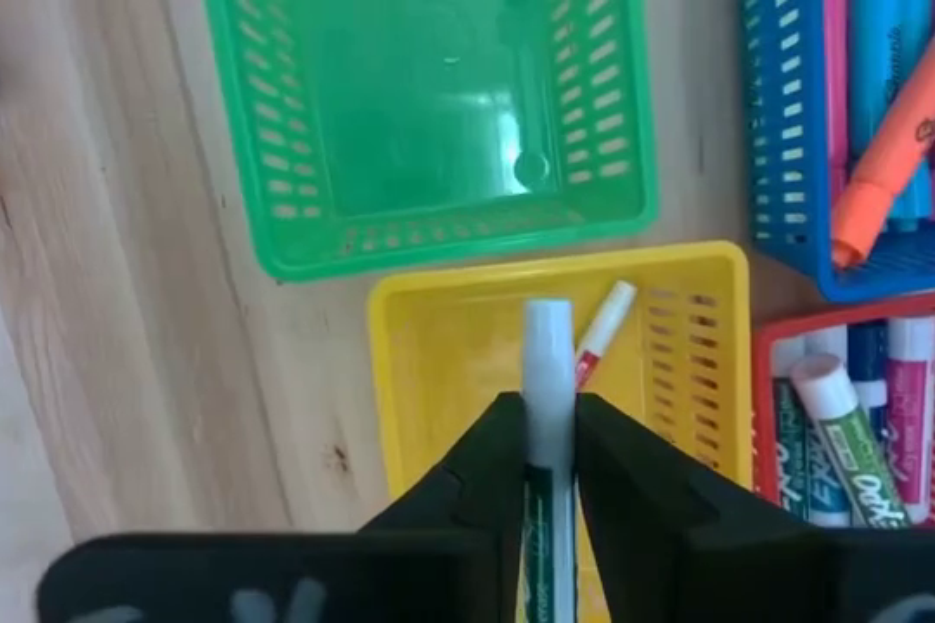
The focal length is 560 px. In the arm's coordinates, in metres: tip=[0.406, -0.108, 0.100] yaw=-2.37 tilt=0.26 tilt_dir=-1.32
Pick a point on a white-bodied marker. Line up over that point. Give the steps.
White-bodied marker: at (546, 374)
Going straight down, the gripper lands at: (547, 409)
Gap right in the image ≈ -0.002 m
Gap up in the image ≈ 0.009 m
Image right, in the arm's axes = (cos(yaw), sin(yaw)) = (cos(-2.37), sin(-2.37)) = (-0.717, -0.697)
Image up, in the arm's axes = (-sin(yaw), cos(yaw)) = (0.697, -0.717)
Move = gap right * image right + gap up * image up = -0.002 * (-0.717, -0.697) + 0.009 * (0.697, -0.717) = (0.008, -0.005) m
New position = tip + move = (0.406, -0.108) + (0.008, -0.005) = (0.414, -0.113) m
Length of the move = sqrt(0.008^2 + (-0.005)^2) = 0.009 m
Lined up to begin with (within 0.02 m)? 0.009 < 0.02, so yes
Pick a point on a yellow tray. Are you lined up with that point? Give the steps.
Yellow tray: at (440, 374)
Going straight down, the gripper lands at: (547, 409)
Gap right in the image ≈ -0.016 m
Gap up in the image ≈ -0.021 m (as if seen from straight overhead; perspective puts the point's pixel above the landing spot)
Image right, in the arm's axes = (cos(yaw), sin(yaw)) = (cos(-2.37), sin(-2.37)) = (-0.717, -0.697)
Image up, in the arm's axes = (-sin(yaw), cos(yaw)) = (0.697, -0.717)
Move = gap right * image right + gap up * image up = -0.016 * (-0.717, -0.697) + (-0.021) * (0.697, -0.717) = (-0.003, 0.026) m
New position = tip + move = (0.406, -0.108) + (-0.003, 0.026) = (0.403, -0.082) m
Length of the move = sqrt((-0.003)^2 + 0.026^2) = 0.026 m
Lined up (within 0.02 m)? 0.026 >= 0.02, so no
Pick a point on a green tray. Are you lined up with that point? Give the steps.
Green tray: at (440, 243)
Going straight down, the gripper lands at: (547, 409)
Gap right in the image ≈ -0.017 m
Gap up in the image ≈ 0.031 m
Image right, in the arm's axes = (cos(yaw), sin(yaw)) = (cos(-2.37), sin(-2.37)) = (-0.717, -0.697)
Image up, in the arm's axes = (-sin(yaw), cos(yaw)) = (0.697, -0.717)
Move = gap right * image right + gap up * image up = -0.017 * (-0.717, -0.697) + 0.031 * (0.697, -0.717) = (0.034, -0.010) m
New position = tip + move = (0.406, -0.108) + (0.034, -0.010) = (0.440, -0.118) m
Length of the move = sqrt(0.034^2 + (-0.010)^2) = 0.035 m
Lined up (within 0.02 m)? 0.035 >= 0.02, so no
